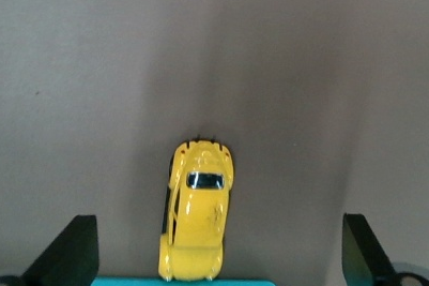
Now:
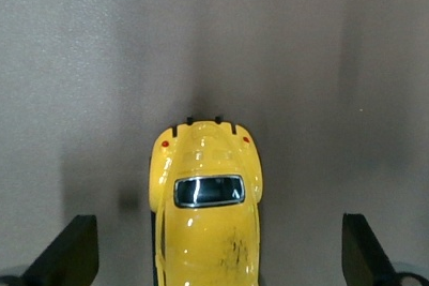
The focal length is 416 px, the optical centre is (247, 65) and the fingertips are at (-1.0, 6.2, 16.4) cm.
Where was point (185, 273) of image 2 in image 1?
[185, 225]
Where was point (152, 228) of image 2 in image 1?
[167, 198]
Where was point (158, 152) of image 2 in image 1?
[178, 156]
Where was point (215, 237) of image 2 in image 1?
[204, 206]
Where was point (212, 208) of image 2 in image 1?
[204, 190]
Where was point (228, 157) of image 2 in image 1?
[216, 164]
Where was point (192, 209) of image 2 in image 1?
[192, 189]
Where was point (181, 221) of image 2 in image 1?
[186, 195]
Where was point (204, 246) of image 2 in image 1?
[197, 211]
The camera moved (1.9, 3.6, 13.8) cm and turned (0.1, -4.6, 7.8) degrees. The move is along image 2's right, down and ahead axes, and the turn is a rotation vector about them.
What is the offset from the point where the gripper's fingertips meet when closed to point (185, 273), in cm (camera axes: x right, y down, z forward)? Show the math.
Match in image 1: (185, 225)
Lens distortion: small
With the camera's turn undone = (185, 225) rotated by (-0.1, 4.6, -7.8) degrees = (241, 229)
Disparity in x = 241 − 185 = 56 px
Pixels from centre = 241 − 247 = -6 px
Depth = (focal length × move right − pixels from centre × move ahead) ÷ disparity = (416 × 1.9 − (-6) × 13.8) ÷ 56 = (790.4 − (-82.8)) ÷ 56 = 873.2 ÷ 56 = 15.6 cm
Right of the camera = (x − centre x) × depth ÷ focal length = (185 − 247) × 15.6 ÷ 416 = -2.3 cm
Down from the camera = (y − centre y) × depth ÷ focal length = (273 − 65) × 15.6 ÷ 416 = 7.8 cm
From the fingertips = (right, down, depth) − fingertips = (-2.3, 7.8, 15.6) − (-1.0, 6.2, 16.4) = (-1.3, 1.6, -0.8) cm
Between the fingers? maybe
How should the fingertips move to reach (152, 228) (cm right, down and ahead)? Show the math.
Match in image 1: (167, 198)
Lens distortion: small
With the camera's turn undone = (167, 198) rotated by (-0.1, 4.6, -7.8) degrees = (220, 205)
Disparity in x = 220 − 152 = 68 px
Pixels from centre = 220 − 247 = -27 px
Depth = (focal length × move right − pixels from centre × move ahead) ÷ disparity = (416 × 1.9 − (-27) × 13.8) ÷ 68 = (790.4 − (-372.6)) ÷ 68 = 1163 ÷ 68 = 17.1 cm
Right of the camera = (x − centre x) × depth ÷ focal length = (152 − 247) × 17.1 ÷ 416 = -3.9 cm
Down from the camera = (y − centre y) × depth ÷ focal length = (228 − 65) × 17.1 ÷ 416 = 6.7 cm
From the fingertips = (right, down, depth) − fingertips = (-3.9, 6.7, 17.1) − (-1.0, 6.2, 16.4) = (-2.9, 0.5, 0.7) cm
Between the fingers? maybe
